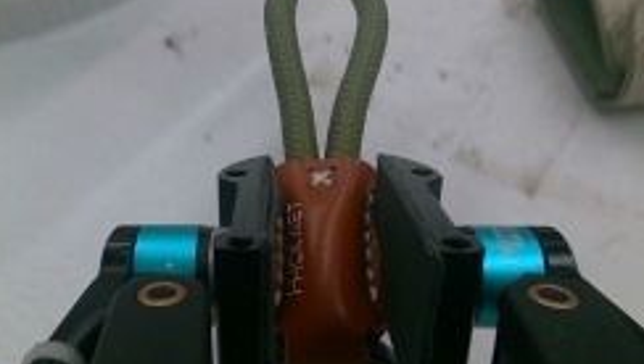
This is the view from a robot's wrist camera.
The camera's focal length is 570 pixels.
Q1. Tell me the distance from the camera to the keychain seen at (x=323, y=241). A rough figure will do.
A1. 10 centimeters

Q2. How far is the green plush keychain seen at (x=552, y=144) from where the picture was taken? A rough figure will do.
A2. Not in this picture

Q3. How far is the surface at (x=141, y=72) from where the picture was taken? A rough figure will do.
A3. 18 centimeters

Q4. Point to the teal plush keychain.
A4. Not in frame

